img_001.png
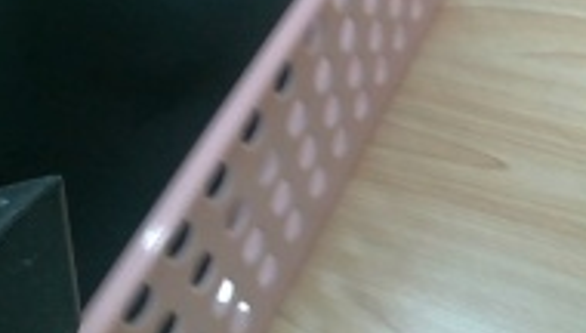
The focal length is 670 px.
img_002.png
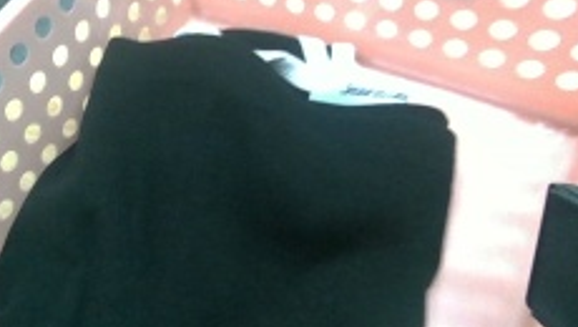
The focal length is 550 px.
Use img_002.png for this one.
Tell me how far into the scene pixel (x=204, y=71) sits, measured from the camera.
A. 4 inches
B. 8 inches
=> B. 8 inches
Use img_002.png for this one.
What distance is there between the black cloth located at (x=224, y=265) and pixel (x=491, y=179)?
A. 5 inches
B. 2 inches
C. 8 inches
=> A. 5 inches
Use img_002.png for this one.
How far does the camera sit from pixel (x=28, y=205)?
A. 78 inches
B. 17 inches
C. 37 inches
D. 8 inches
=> D. 8 inches
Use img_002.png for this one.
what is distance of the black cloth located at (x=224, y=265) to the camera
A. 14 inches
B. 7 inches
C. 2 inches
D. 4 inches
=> B. 7 inches
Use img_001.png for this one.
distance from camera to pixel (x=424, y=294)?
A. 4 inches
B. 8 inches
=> B. 8 inches
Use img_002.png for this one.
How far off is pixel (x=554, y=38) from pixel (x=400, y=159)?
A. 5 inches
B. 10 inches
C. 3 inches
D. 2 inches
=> C. 3 inches
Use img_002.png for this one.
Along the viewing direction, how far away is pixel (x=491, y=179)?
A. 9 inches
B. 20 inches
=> A. 9 inches
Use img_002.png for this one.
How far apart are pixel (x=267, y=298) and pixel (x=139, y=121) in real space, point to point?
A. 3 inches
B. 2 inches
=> A. 3 inches
